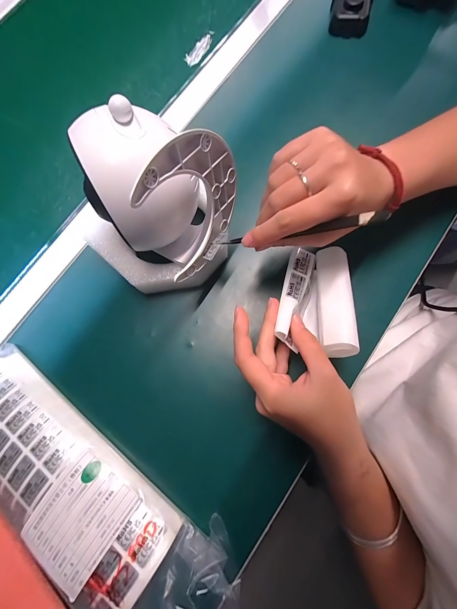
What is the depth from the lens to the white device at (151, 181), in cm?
22.2
